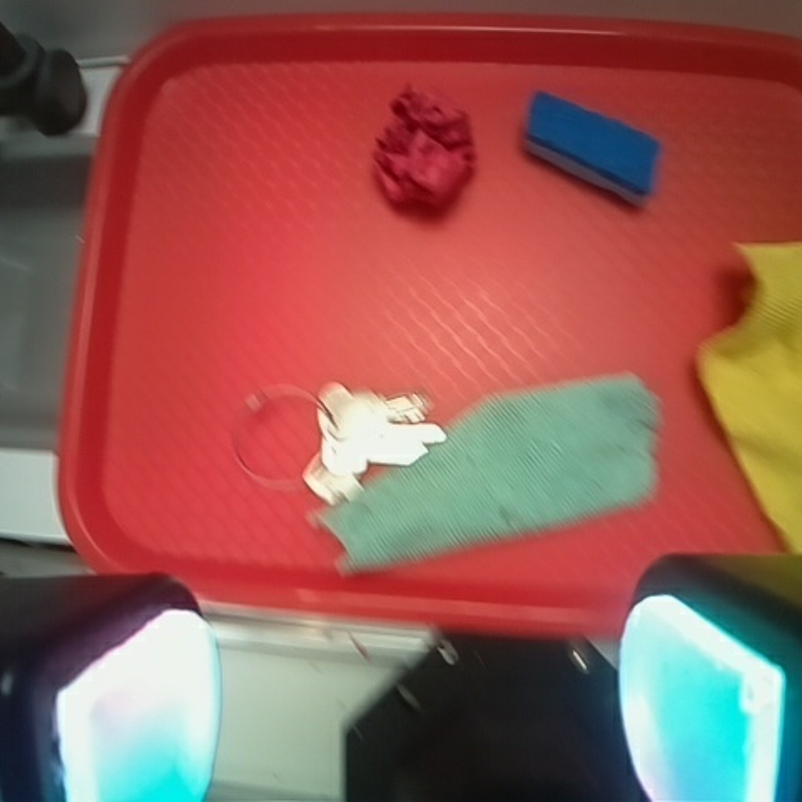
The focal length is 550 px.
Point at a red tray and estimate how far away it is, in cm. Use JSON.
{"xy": [249, 263], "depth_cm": 31.0}
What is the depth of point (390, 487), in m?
0.289
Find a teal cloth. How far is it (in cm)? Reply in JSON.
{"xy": [535, 460], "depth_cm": 28.4}
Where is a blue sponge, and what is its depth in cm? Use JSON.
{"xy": [610, 154], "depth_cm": 28.6}
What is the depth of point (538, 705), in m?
0.266
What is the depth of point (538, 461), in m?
0.284
